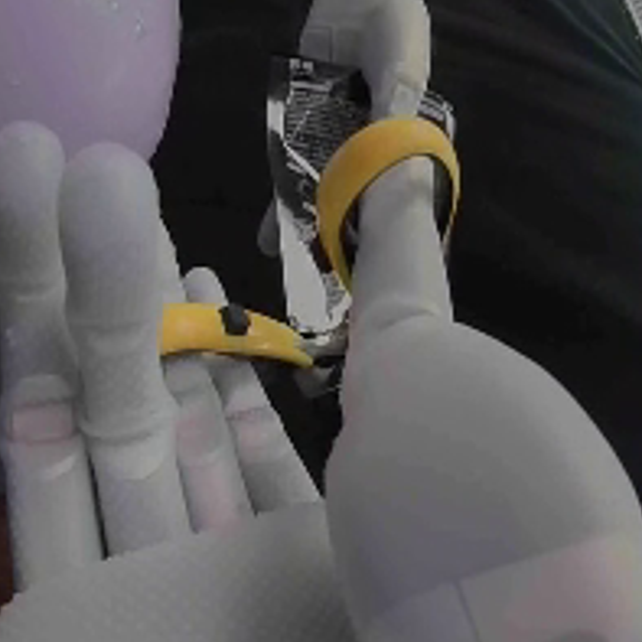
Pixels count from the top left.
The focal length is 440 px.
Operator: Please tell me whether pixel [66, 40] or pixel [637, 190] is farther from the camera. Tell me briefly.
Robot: Pixel [637, 190] is farther.
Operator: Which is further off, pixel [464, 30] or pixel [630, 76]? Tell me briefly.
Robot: Pixel [630, 76] is further.
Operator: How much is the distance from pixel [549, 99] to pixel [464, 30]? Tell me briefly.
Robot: Estimated: 10.7 in.
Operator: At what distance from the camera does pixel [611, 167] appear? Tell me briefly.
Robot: I'd say 40.3 in.
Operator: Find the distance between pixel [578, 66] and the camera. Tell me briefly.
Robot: Roughly 42.5 in from the viewpoint.
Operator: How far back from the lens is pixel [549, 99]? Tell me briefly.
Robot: Roughly 39.9 in from the viewpoint.
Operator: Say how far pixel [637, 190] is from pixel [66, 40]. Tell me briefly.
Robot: Roughly 53.5 in in a straight line.
